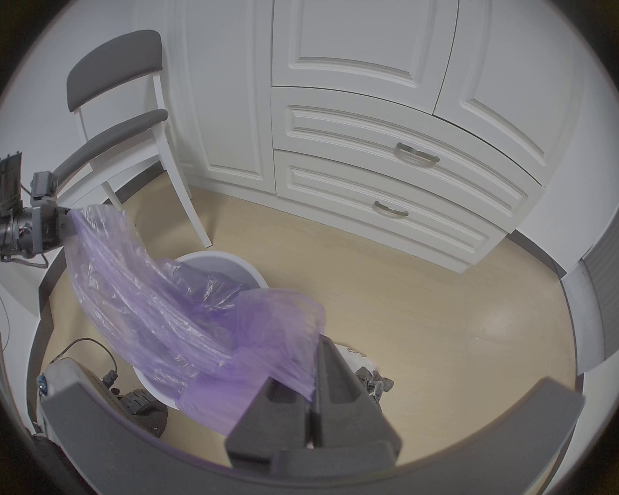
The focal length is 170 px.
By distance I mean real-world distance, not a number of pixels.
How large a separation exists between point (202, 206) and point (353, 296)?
744 mm

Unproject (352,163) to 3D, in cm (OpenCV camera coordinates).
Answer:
(11.7, -22.9, 43.1)

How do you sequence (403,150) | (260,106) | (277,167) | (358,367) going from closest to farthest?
(358,367)
(403,150)
(260,106)
(277,167)

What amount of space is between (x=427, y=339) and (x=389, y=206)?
418mm

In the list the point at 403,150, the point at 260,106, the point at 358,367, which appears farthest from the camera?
the point at 260,106

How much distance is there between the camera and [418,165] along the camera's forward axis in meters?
0.359

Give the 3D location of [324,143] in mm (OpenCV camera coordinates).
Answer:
(40, -281, 416)

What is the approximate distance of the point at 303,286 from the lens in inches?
19.45

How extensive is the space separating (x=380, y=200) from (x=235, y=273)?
44.1 centimetres

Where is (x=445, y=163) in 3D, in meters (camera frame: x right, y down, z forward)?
(0.332, -0.206, 0.323)

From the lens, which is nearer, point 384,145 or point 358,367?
point 358,367

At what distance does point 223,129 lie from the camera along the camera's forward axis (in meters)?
0.483

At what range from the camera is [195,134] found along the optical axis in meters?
0.527

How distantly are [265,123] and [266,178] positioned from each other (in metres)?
0.199

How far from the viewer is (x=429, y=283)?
1.707ft

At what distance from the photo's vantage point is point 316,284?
19.74 inches

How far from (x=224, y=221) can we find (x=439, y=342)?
2.856ft

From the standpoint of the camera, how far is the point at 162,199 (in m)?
0.721

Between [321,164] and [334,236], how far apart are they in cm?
26.3

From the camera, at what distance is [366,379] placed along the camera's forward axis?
9.07 inches

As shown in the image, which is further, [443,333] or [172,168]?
[443,333]

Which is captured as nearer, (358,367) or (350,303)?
(358,367)

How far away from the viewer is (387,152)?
0.372 m
